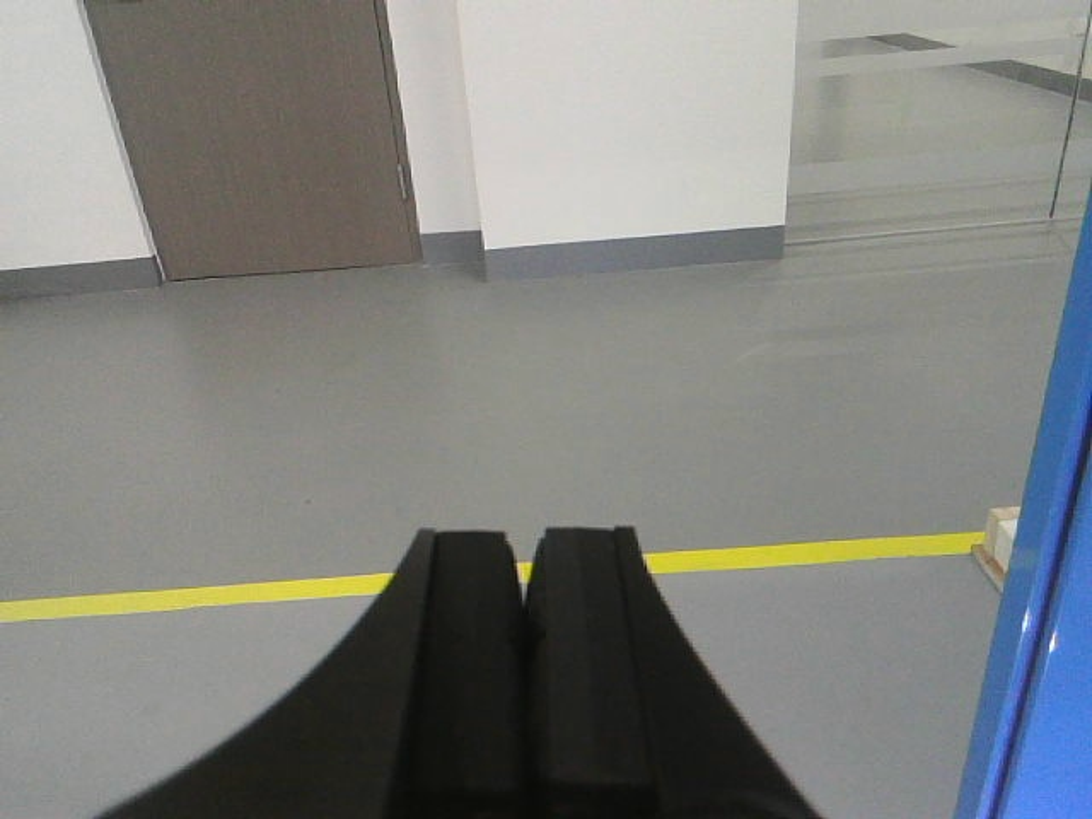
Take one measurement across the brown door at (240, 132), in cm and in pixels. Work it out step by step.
True span ≈ 87.2 cm
Edge pixels: (125, 141), (401, 120)
Apparent span = √((401 - 125)² + (141 - 120)²) = 277 px
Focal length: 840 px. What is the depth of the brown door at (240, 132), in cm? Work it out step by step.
Depth = focal length · true span / apparent span = 840 · 87.2 / 277 = 264.4 cm
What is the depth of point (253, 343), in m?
2.379
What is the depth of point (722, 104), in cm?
245.8
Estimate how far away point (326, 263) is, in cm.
288.6
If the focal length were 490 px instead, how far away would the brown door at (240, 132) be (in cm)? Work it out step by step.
Depth = focal length · true span / apparent span = 490 · 87.2 / 277 = 154.3 cm
